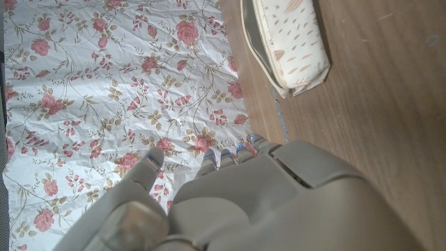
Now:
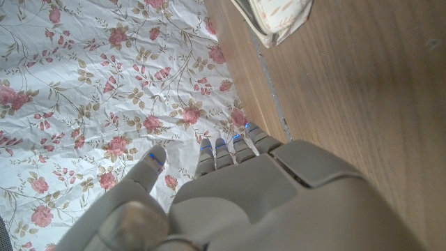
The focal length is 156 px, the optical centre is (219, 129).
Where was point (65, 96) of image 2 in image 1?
[93, 109]
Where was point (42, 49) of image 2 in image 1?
[86, 67]
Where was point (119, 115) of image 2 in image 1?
[136, 133]
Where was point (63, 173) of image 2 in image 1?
[74, 179]
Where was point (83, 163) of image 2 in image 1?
[94, 173]
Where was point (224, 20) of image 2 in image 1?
[245, 62]
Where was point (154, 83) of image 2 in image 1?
[173, 108]
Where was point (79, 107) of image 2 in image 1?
[103, 120]
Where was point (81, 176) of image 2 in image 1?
[89, 186]
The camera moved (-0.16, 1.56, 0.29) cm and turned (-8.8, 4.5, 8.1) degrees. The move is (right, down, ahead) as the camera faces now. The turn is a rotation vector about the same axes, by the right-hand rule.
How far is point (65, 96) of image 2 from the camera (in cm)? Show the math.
Match in image 1: (93, 109)
Lens distortion: small
Corrected for the turn = (93, 109) rotated by (8.8, -4.5, -8.1) degrees = (64, 103)
Shift in y = 103 - 96 = 7 px, too small to triangulate
Depth by eye ≈ 49.1 cm
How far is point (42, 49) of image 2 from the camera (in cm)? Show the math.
Match in image 1: (86, 67)
Lens distortion: small, but non-square pixels can throw off triangulation
Depth by eye ≈ 49.2 cm
